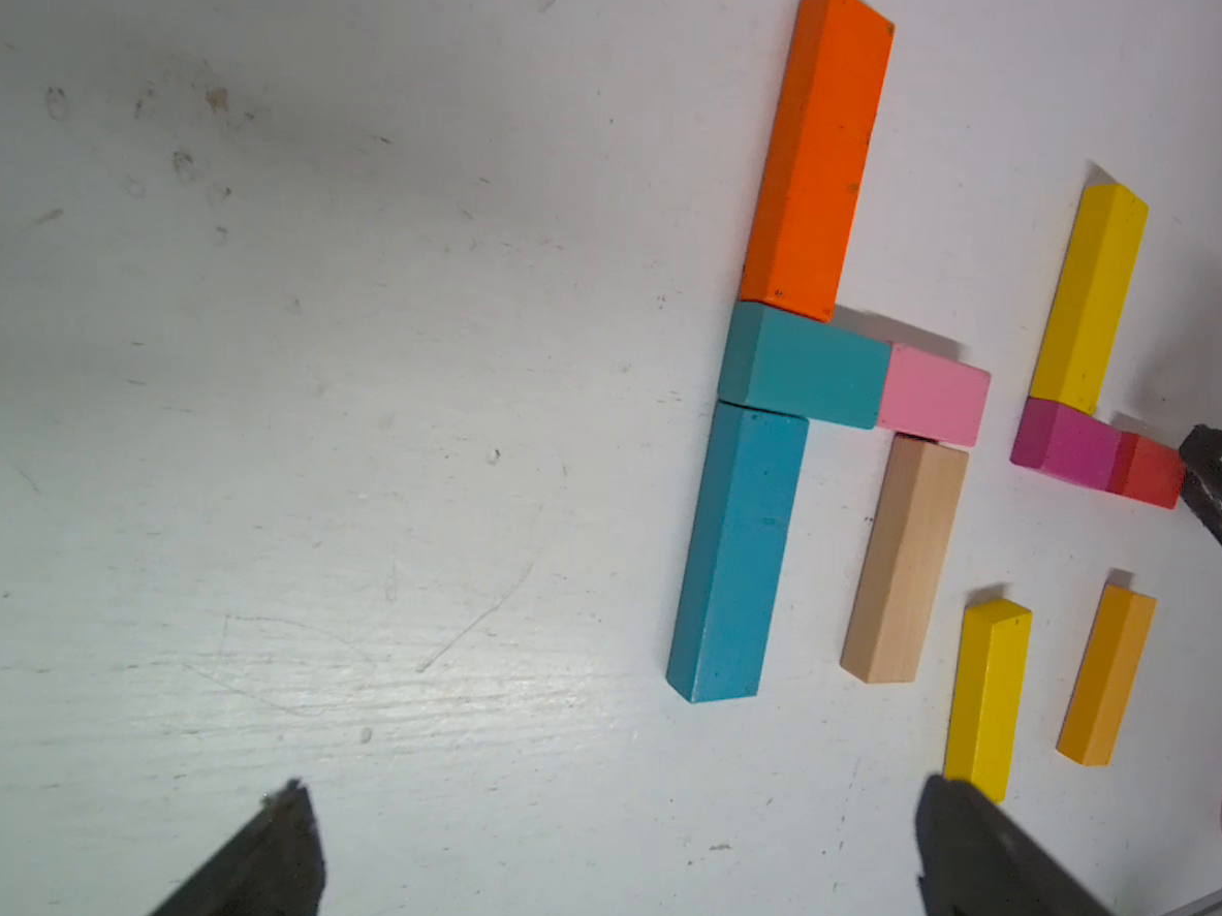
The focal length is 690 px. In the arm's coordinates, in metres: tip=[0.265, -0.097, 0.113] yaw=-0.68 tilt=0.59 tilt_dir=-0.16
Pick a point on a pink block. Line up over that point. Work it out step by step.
Pink block: at (935, 392)
Spot straight below the gripper: (436, 560)
Offset right in the image ≈ 0.181 m
Offset up in the image ≈ 0.029 m
Image right, in the arm's axes = (cos(yaw), sin(yaw)) = (cos(-0.68), sin(-0.68)) = (0.778, -0.629)
Image up, in the arm's axes = (-sin(yaw), cos(yaw)) = (0.629, 0.778)
Move = offset right · image right + offset up · image up = 0.181 · (0.778, -0.629) + 0.029 · (0.629, 0.778) = (0.159, -0.091) m
Goal = tip + move = (0.265, -0.097) + (0.159, -0.091) = (0.424, -0.188) m
Distance to move = √(0.159² + (-0.091)²) = 0.183 m
Lined up before the move (within 0.02 m)? 0.183 ≥ 0.02, so no
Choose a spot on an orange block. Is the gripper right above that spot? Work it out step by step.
Orange block: at (839, 57)
Spot straight below the gripper: (436, 560)
Offset right in the image ≈ 0.125 m
Offset up in the image ≈ 0.129 m
Image right, in the arm's axes = (cos(yaw), sin(yaw)) = (cos(-0.68), sin(-0.68)) = (0.778, -0.629)
Image up, in the arm's axes = (-sin(yaw), cos(yaw)) = (0.629, 0.778)
Move = offset right · image right + offset up · image up = 0.125 · (0.778, -0.629) + 0.129 · (0.629, 0.778) = (0.178, 0.022) m
Goal = tip + move = (0.265, -0.097) + (0.178, 0.022) = (0.443, -0.075) m
Distance to move = √(0.178² + 0.022²) = 0.179 m
Lined up (within 0.02 m)? 0.179 ≥ 0.02, so no
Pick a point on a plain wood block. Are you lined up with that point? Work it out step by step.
Plain wood block: at (928, 470)
Spot straight below the gripper: (436, 560)
Offset right in the image ≈ 0.181 m
Offset up in the image ≈ 0.002 m
Image right, in the arm's axes = (cos(yaw), sin(yaw)) = (cos(-0.68), sin(-0.68)) = (0.778, -0.629)
Image up, in the arm's axes = (-sin(yaw), cos(yaw)) = (0.629, 0.778)
Move = offset right · image right + offset up · image up = 0.181 · (0.778, -0.629) + 0.002 · (0.629, 0.778) = (0.142, -0.112) m
Goal = tip + move = (0.265, -0.097) + (0.142, -0.112) = (0.407, -0.209) m
Distance to move = √(0.142² + (-0.112)²) = 0.181 m
Lined up (within 0.02 m)? 0.181 ≥ 0.02, so no
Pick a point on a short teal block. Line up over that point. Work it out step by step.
Short teal block: at (811, 371)
Spot straight below the gripper: (436, 560)
Offset right in the image ≈ 0.118 m
Offset up in the image ≈ 0.042 m
Image right, in the arm's axes = (cos(yaw), sin(yaw)) = (cos(-0.68), sin(-0.68)) = (0.778, -0.629)
Image up, in the arm's axes = (-sin(yaw), cos(yaw)) = (0.629, 0.778)
Move = offset right · image right + offset up · image up = 0.118 · (0.778, -0.629) + 0.042 · (0.629, 0.778) = (0.118, -0.042) m
Goal = tip + move = (0.265, -0.097) + (0.118, -0.042) = (0.383, -0.139) m
Distance to move = √(0.118² + (-0.042)²) = 0.125 m
Lined up before the move (within 0.02 m)? 0.125 ≥ 0.02, so no
